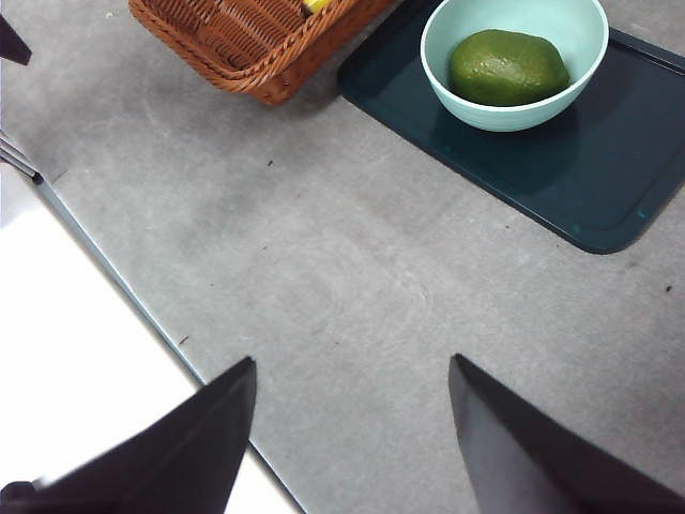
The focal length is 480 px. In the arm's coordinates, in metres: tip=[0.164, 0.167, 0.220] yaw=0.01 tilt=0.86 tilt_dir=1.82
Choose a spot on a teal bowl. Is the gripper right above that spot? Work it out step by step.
Teal bowl: at (514, 116)
Where the gripper would land: (436, 442)
Offset right in the picture ≈ 0.069 m
Offset up in the picture ≈ 0.189 m
Picture right, in the arm's axes = (cos(yaw), sin(yaw)) = (cos(0.01), sin(0.01)) = (1.000, 0.010)
Picture up, in the arm's axes = (-sin(yaw), cos(yaw)) = (-0.010, 1.000)
Move = offset right × picture right + offset up × picture up = 0.069 × (1.000, 0.010) + 0.189 × (-0.010, 1.000) = (0.067, 0.190) m
Goal = tip + move = (0.164, 0.167) + (0.067, 0.190) = (0.231, 0.357) m
Length of the move = √(0.067² + 0.190²) = 0.201 m
Lined up (within 0.02 m)? 0.201 ≥ 0.02, so no
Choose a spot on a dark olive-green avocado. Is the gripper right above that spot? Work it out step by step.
Dark olive-green avocado: at (507, 67)
Where the gripper would land: (436, 442)
Offset right in the picture ≈ 0.069 m
Offset up in the picture ≈ 0.228 m
Picture right, in the arm's axes = (cos(yaw), sin(yaw)) = (cos(0.01), sin(0.01)) = (1.000, 0.010)
Picture up, in the arm's axes = (-sin(yaw), cos(yaw)) = (-0.010, 1.000)
Move = offset right × picture right + offset up × picture up = 0.069 × (1.000, 0.010) + 0.228 × (-0.010, 1.000) = (0.067, 0.229) m
Goal = tip + move = (0.164, 0.167) + (0.067, 0.229) = (0.231, 0.396) m
Length of the move = √(0.067² + 0.229²) = 0.239 m
Lined up (within 0.02 m)? 0.239 ≥ 0.02, so no
